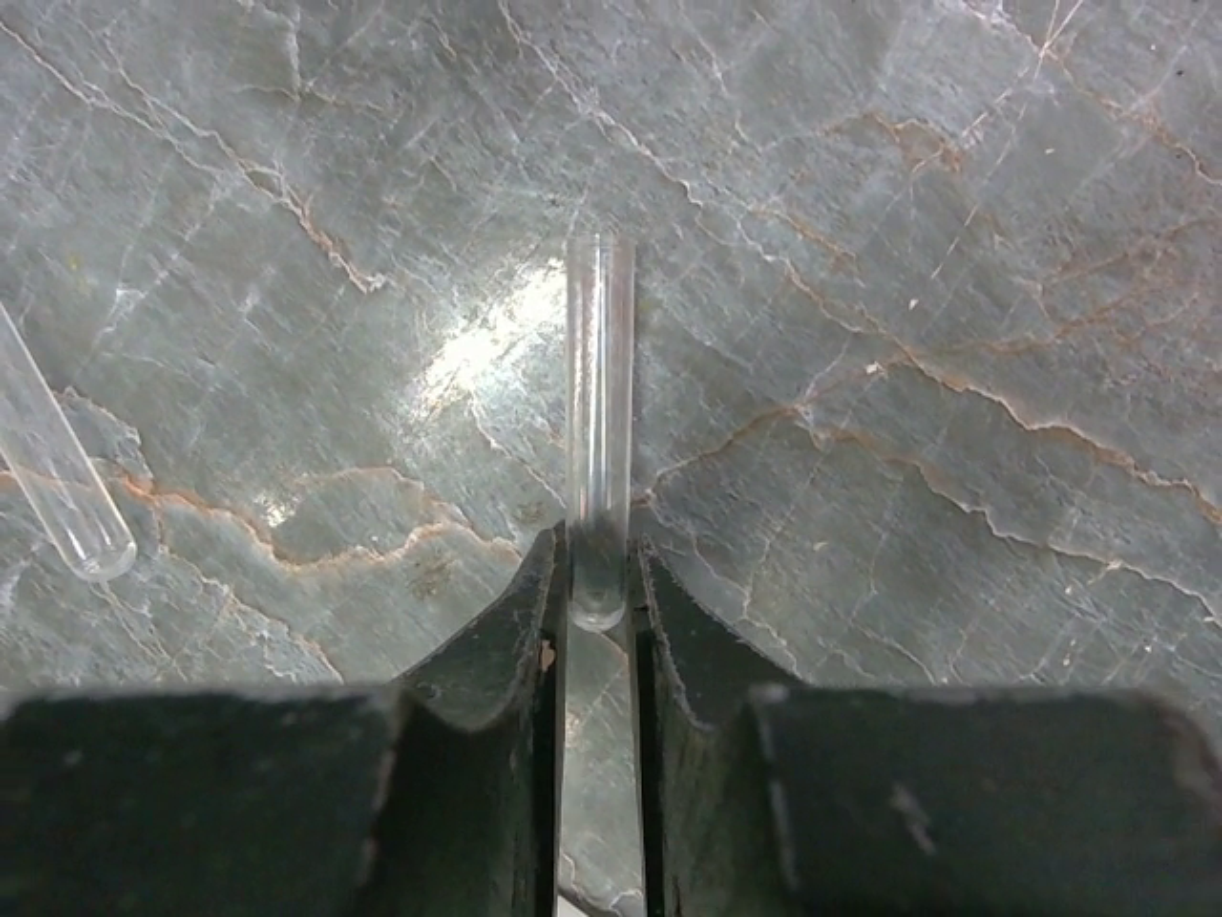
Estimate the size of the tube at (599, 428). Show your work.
Actual size ≈ 8.0 cm
Endpoints: (598, 631), (600, 235)
Apparent size = sqrt((600 - 598)^2 + (631 - 235)^2) = 396 px
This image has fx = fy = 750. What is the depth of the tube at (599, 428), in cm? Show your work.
Depth = focal length * actual size / apparent size = 750 * 8.0 / 396 = 15.2 cm
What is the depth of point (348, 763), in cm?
3.3
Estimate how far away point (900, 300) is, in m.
0.145
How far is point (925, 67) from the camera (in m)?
0.140
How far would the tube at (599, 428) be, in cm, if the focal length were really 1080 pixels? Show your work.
Depth = focal length * actual size / apparent size = 1080 * 8.0 / 396 = 21.8 cm
